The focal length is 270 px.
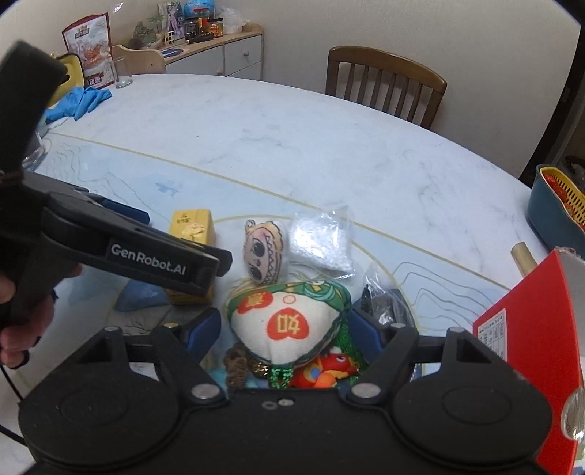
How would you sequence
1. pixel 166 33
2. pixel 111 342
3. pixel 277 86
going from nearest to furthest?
pixel 111 342
pixel 277 86
pixel 166 33

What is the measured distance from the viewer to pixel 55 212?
7.8 cm

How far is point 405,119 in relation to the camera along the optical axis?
3.043 feet

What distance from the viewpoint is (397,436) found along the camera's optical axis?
0.137ft

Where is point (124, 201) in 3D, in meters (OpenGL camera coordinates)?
(-0.180, 0.054, -0.261)

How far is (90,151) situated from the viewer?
0.325 metres

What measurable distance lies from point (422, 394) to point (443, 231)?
258 mm

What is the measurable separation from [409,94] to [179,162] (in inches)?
37.82

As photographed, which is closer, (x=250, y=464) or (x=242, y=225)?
(x=250, y=464)

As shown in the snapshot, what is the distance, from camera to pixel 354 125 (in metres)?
0.385

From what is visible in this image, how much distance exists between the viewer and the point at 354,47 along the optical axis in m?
0.767

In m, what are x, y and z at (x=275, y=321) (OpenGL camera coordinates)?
(-0.006, -0.039, -0.147)

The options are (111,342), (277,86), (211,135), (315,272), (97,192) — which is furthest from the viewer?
(277,86)

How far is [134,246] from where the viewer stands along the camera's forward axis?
0.330 feet

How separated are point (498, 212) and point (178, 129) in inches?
18.87

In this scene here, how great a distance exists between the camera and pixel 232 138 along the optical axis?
340 millimetres

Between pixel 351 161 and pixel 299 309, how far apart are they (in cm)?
23.7

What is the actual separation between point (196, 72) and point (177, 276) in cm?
84.1

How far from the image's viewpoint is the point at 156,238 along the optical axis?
108 millimetres

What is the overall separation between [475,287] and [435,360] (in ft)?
0.633

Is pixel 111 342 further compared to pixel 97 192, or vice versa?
pixel 97 192

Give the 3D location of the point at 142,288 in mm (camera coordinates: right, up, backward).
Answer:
(-120, -32, -201)

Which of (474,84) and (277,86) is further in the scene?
(474,84)
